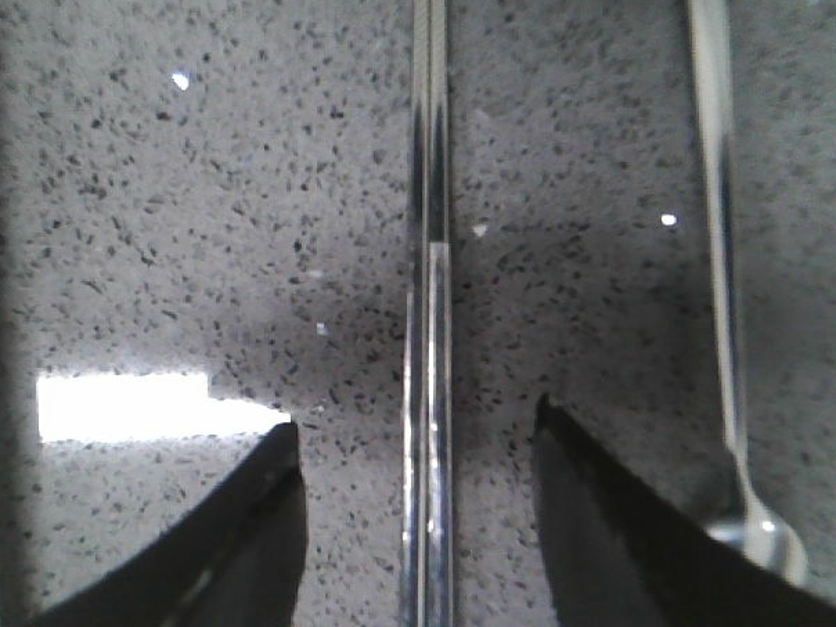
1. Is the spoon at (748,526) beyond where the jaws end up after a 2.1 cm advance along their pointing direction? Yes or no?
Yes.
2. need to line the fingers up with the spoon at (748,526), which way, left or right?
right
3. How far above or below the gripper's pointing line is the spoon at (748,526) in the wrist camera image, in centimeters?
4.7 down
